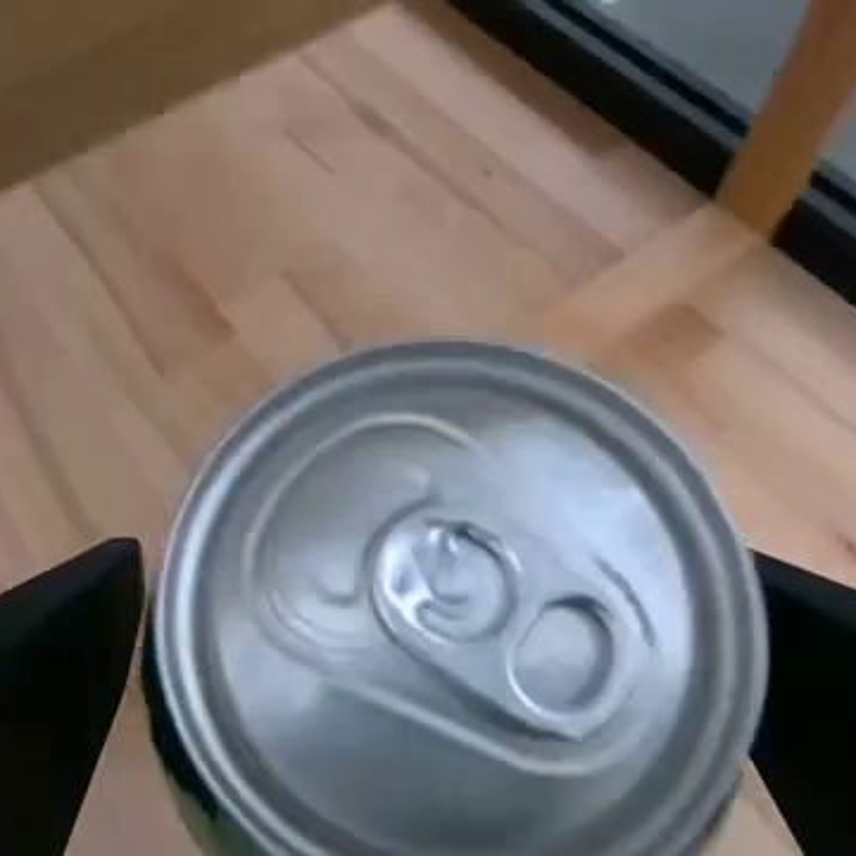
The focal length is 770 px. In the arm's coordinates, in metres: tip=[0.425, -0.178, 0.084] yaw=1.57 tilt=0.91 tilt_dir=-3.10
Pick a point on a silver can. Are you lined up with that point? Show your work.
Silver can: at (462, 593)
Going straight down, the gripper lands at: (420, 562)
Offset right in the image ≈ 0.002 m
Offset up in the image ≈ -0.018 m
Image right, in the arm's axes = (cos(yaw), sin(yaw)) = (cos(1.57), sin(1.57)) = (0.001, 1.000)
Image up, in the arm's axes = (-sin(yaw), cos(yaw)) = (-1.000, 0.001)
Move = offset right * image right + offset up * image up = 0.002 * (0.001, 1.000) + (-0.018) * (-1.000, 0.001) = (0.018, 0.002) m
New position = tip + move = (0.425, -0.178) + (0.018, 0.002) = (0.443, -0.176) m
Distance to move = sqrt(0.018^2 + 0.002^2) = 0.018 m
Lined up (within 0.02 m)? 0.018 < 0.02, so yes
